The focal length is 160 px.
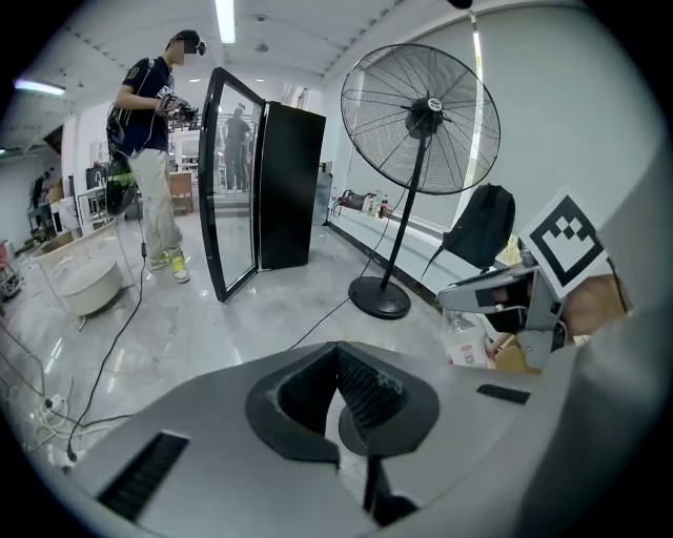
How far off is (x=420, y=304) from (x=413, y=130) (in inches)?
40.01

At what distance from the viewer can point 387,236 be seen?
1325mm

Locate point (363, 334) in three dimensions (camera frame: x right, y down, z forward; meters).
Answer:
(0.138, 0.325, 0.713)

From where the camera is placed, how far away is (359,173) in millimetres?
1761

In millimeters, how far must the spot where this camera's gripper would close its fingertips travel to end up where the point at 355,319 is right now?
729

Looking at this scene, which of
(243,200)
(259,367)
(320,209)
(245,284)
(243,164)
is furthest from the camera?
(320,209)

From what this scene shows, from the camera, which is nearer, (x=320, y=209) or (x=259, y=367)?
(x=259, y=367)

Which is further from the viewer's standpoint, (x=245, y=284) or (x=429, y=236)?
(x=429, y=236)

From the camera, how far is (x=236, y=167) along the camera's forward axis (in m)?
0.598

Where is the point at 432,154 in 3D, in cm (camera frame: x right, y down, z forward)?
(47.6, -54.0, 60.5)

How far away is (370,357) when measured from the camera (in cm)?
8.1

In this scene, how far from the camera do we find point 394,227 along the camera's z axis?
124.3 centimetres

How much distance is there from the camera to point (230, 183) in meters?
0.597

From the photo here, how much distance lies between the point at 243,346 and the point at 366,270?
1.039 meters

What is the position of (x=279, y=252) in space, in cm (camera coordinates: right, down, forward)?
(-37.2, -9.2, 104.3)

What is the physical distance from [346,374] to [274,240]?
1.002m

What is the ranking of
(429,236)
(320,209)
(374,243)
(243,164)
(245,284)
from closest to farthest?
(243,164)
(245,284)
(429,236)
(374,243)
(320,209)

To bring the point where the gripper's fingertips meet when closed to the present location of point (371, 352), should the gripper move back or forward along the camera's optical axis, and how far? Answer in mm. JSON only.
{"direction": "back", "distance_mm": 21}

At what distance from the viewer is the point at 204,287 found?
787mm

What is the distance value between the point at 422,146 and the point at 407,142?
0.268 feet

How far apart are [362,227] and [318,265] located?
701 mm

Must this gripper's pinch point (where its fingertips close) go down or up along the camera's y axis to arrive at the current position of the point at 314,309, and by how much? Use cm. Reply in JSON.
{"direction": "down", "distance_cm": 17.5}

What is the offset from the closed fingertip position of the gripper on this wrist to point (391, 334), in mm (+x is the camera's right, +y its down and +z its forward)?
(279, 289, 624)

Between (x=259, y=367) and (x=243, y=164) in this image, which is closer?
(x=259, y=367)

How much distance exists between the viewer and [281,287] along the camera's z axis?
933 mm

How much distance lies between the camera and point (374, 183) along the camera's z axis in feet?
5.158

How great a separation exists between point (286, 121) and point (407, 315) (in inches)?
51.23
